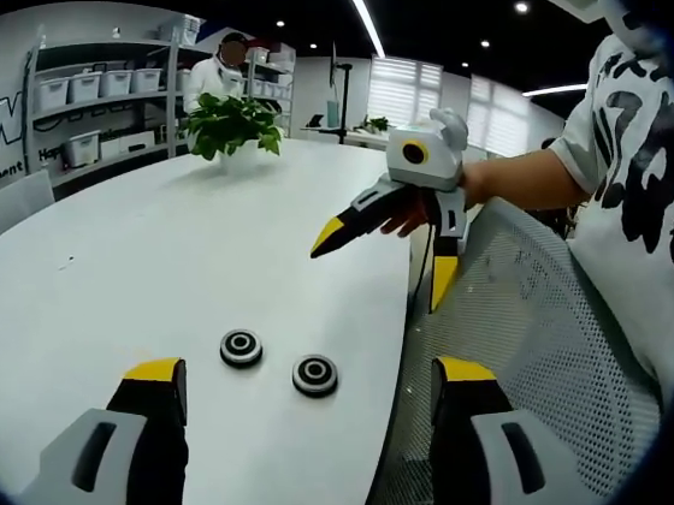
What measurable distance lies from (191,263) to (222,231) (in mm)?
118

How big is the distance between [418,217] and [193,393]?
0.32 meters

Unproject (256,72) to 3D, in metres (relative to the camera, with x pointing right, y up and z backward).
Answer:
(-1.251, 2.932, -3.239)

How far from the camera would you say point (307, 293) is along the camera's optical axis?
0.34m

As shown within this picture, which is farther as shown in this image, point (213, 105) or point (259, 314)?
point (213, 105)

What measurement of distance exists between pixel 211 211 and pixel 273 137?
0.36 meters

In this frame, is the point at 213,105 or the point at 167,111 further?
the point at 167,111

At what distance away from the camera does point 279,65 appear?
3315 millimetres

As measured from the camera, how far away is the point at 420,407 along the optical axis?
0.22 meters

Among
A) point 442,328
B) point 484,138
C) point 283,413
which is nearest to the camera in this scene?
point 283,413

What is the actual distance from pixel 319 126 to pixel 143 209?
1828 millimetres

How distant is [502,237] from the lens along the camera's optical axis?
248 millimetres

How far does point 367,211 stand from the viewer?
0.838ft

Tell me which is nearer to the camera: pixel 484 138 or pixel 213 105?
pixel 213 105

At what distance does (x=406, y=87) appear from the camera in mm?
4375

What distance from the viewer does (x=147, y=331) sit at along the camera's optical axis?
0.23 metres

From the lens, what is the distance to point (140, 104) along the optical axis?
173.7 centimetres

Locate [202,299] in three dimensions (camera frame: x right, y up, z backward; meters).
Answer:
(-0.175, -0.064, -0.297)

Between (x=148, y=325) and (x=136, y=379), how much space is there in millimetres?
228

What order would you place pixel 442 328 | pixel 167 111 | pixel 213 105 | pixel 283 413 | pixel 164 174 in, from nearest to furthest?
pixel 283 413, pixel 442 328, pixel 213 105, pixel 164 174, pixel 167 111

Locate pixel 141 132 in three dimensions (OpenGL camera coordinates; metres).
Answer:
(-1.893, 1.173, -1.735)

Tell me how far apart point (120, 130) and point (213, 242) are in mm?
2699

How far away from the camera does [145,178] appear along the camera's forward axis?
0.74 metres
